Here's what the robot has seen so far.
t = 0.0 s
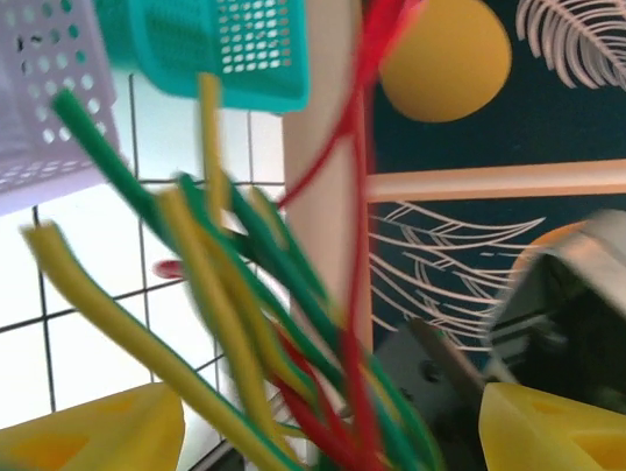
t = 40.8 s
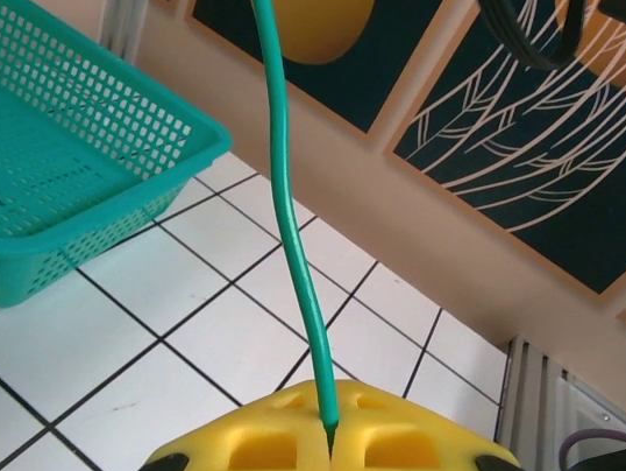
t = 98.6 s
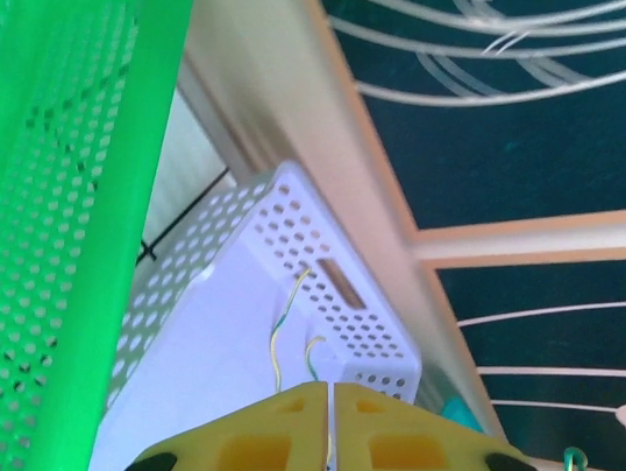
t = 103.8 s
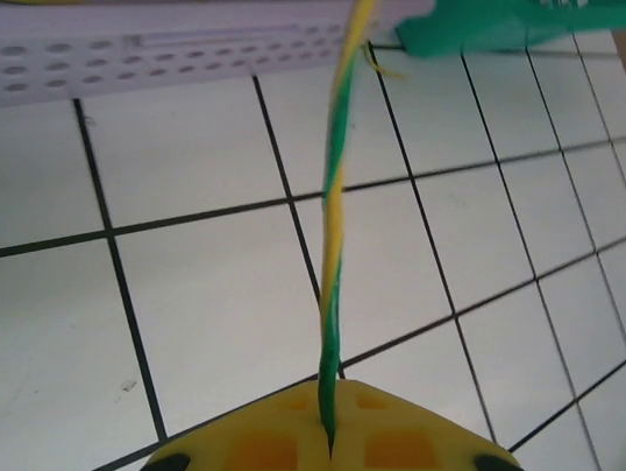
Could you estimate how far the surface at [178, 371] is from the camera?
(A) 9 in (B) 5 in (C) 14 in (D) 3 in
A
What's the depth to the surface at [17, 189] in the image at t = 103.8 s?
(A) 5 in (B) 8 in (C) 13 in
B
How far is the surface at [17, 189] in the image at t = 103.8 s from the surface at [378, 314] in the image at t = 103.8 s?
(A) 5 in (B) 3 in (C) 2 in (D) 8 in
D
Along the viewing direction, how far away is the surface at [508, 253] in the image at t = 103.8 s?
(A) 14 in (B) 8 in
A
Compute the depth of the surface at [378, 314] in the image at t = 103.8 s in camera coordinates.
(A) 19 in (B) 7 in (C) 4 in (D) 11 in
D
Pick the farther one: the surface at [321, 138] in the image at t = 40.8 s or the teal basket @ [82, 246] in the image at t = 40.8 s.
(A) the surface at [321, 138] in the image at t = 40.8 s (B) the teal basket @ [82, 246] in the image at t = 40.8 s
A
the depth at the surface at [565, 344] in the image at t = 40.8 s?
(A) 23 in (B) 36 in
A
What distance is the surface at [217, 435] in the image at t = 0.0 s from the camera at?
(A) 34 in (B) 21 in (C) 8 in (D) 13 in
B
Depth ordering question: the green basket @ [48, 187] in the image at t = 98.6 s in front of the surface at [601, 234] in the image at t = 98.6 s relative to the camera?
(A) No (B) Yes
B
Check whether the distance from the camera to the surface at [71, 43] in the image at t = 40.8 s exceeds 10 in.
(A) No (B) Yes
B
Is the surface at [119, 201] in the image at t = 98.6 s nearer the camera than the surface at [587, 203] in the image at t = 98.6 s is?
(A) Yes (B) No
A
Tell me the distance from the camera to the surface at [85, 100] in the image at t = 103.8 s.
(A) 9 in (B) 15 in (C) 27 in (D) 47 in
A
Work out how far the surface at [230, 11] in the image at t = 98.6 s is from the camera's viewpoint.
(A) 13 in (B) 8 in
A
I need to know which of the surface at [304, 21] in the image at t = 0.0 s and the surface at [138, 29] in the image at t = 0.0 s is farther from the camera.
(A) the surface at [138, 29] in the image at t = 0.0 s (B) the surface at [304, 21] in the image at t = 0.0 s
B
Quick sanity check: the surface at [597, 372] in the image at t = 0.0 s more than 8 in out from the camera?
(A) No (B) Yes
A
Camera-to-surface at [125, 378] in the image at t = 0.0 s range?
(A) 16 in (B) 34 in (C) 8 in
A
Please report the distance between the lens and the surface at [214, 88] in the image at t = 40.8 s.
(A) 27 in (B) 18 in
A
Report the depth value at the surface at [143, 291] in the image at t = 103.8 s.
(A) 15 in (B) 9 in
B
